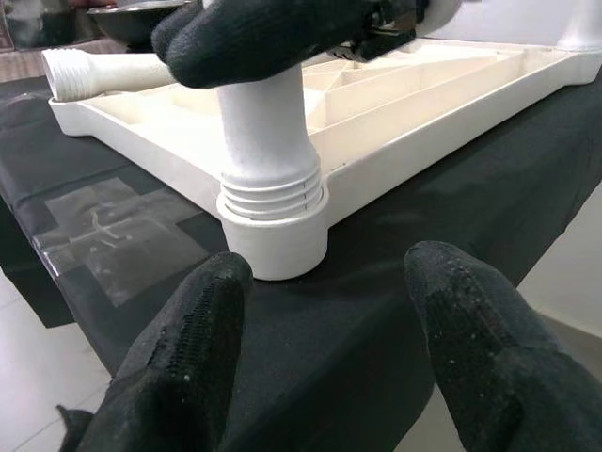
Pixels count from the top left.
**Question:** depth from camera for point (518, 179)
Roughly is fine. Reply in plain English.
**Answer:** Around 26 cm.

**Question:** Need the farther of point (234, 154) and point (451, 286) from the camera. Reply in plain English.
**Answer:** Point (234, 154) sits farther back.

**Question:** Find the distance between point (518, 179) and the corner socket seen at (274, 241). Roughly is fine. Reply in plain English.
**Answer:** Just about 19 cm.

